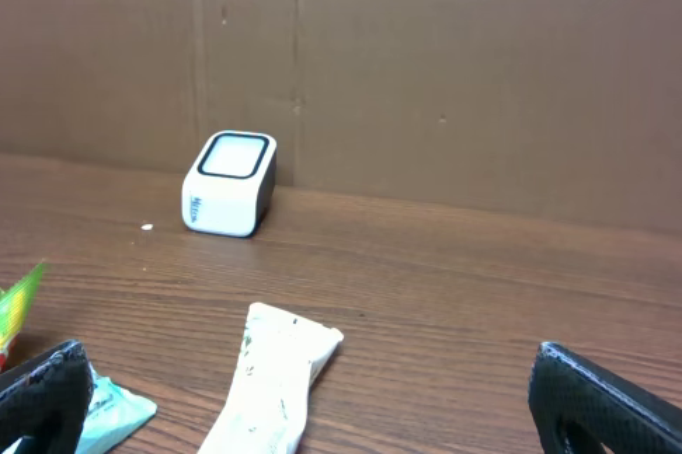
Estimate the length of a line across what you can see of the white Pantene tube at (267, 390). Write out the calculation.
True size ~ 5.3 cm
Edge pixels: (233, 379), (306, 404)
Apparent size = sqrt((306 - 233)**2 + (404 - 379)**2) = 77 px
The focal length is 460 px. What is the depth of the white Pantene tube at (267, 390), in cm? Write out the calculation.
Distance from the camera = focal length * true size / apparent size = 460 * 5.3 / 77 = 31.7 cm
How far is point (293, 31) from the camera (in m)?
0.58
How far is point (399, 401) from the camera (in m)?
0.32
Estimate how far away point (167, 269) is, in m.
0.46
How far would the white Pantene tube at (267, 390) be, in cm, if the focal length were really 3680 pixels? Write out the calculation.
Distance from the camera = focal length * true size / apparent size = 3680 * 5.3 / 77 = 253.3 cm
